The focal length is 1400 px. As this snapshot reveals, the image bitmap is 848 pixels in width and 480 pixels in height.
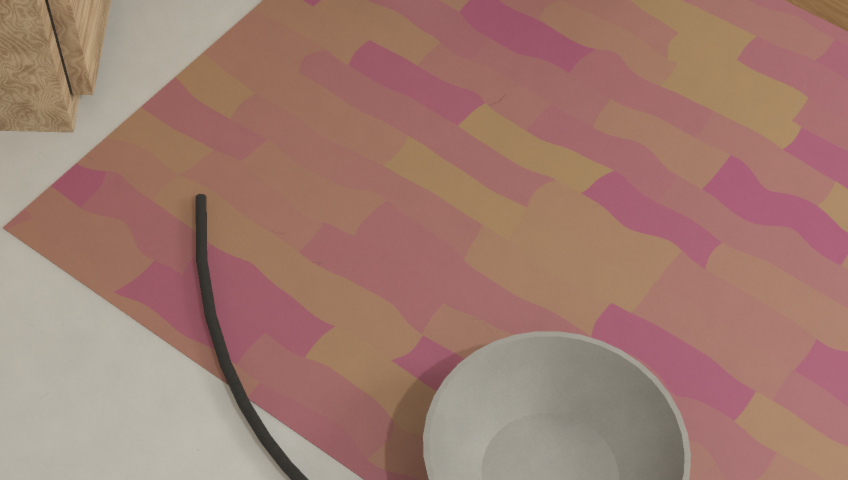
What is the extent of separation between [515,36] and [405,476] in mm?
313

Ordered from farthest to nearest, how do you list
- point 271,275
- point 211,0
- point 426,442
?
point 211,0, point 271,275, point 426,442

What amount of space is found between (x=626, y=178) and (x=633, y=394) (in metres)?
0.160

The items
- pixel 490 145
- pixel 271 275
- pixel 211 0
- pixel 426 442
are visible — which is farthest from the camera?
pixel 211 0

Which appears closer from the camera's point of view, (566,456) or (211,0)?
(566,456)

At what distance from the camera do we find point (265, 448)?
708 mm

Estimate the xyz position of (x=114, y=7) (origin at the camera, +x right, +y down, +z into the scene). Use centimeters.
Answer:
(-19.7, -14.8, 88.9)

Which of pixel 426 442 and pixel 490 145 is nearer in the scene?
pixel 426 442

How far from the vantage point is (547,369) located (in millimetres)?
721

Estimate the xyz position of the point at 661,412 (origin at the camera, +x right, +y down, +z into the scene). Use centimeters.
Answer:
(11.9, 8.6, 69.7)

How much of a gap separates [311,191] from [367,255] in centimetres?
5.6

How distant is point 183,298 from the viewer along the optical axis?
76.3 centimetres

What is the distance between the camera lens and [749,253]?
2.594 ft

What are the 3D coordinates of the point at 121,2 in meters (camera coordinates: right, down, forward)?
(-0.193, -0.152, 0.892)

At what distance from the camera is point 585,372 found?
719mm

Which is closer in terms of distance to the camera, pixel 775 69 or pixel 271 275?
pixel 271 275

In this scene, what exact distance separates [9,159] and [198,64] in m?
0.128

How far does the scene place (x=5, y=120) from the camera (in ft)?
2.692

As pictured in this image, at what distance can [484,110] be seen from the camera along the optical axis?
84.7 centimetres

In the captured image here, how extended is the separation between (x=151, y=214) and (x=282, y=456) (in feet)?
0.576

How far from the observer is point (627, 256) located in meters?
0.787

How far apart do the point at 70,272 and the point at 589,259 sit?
289 mm

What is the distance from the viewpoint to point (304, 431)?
71.8 centimetres
